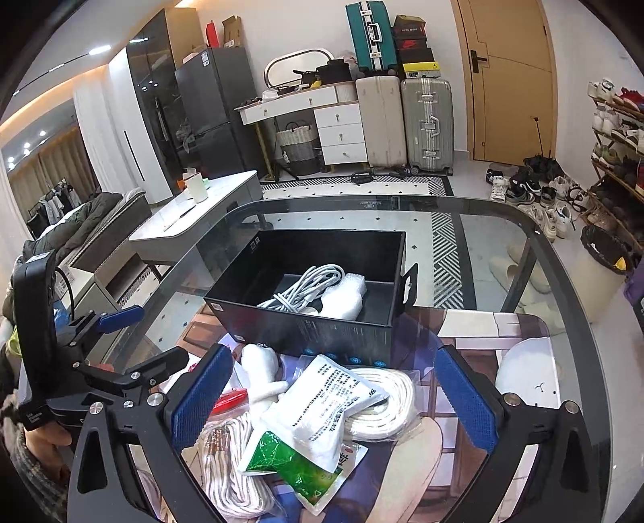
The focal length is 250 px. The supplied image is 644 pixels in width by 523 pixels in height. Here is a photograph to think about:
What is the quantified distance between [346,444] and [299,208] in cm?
48.0

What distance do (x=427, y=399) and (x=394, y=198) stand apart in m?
0.391

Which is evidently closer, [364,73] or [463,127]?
[364,73]

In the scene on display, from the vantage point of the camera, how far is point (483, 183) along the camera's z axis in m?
1.399

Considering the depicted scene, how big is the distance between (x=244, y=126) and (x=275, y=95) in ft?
1.415

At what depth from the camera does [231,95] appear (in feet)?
5.034

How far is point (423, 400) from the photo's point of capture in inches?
7.13

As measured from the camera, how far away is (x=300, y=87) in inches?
56.19

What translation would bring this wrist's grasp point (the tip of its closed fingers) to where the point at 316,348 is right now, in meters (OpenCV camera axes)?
(-0.016, 0.024, 0.078)

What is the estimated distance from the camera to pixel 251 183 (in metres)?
1.095

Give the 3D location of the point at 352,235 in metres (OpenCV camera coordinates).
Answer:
(0.019, -0.046, 0.257)

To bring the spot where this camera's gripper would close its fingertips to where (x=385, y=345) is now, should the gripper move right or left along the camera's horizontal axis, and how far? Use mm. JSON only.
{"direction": "right", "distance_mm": 36}

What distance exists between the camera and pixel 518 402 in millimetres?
58

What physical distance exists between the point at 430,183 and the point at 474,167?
1.928 feet

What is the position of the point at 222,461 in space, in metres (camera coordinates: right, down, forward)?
(-0.090, 0.148, 0.144)

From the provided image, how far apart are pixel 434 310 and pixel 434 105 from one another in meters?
1.603

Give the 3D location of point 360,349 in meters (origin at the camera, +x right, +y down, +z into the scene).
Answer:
(0.021, 0.055, 0.187)

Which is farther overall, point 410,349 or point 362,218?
point 362,218

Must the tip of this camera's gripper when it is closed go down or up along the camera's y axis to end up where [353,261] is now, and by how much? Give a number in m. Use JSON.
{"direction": "up", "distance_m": 0.056}

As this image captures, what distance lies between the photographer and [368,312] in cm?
26.2

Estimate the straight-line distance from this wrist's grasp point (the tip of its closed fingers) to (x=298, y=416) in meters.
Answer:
0.078

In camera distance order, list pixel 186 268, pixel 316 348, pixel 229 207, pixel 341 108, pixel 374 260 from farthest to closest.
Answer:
pixel 341 108
pixel 229 207
pixel 186 268
pixel 374 260
pixel 316 348

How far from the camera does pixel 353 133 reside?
1.568 meters

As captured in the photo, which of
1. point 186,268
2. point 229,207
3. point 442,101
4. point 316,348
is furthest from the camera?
point 442,101

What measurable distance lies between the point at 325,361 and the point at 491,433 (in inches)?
6.21

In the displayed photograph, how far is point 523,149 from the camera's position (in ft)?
4.868

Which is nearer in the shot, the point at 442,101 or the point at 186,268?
the point at 186,268
